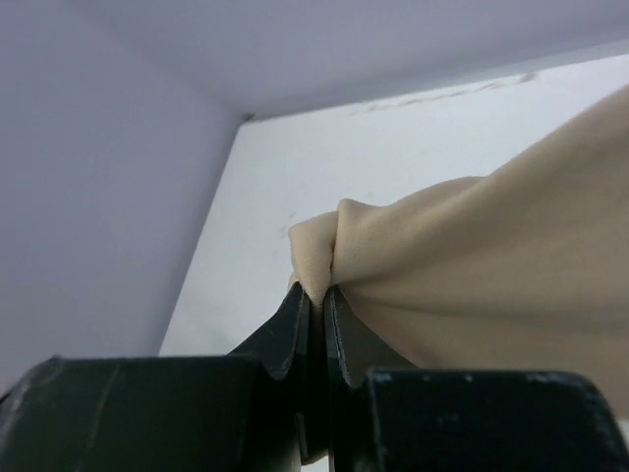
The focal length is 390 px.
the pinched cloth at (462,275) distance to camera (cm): 16
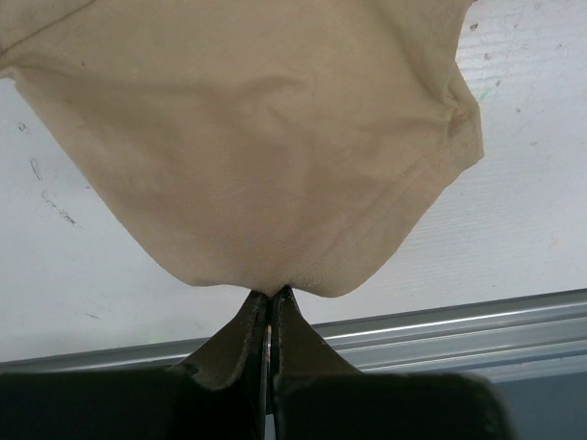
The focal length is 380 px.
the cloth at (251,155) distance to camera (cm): 19
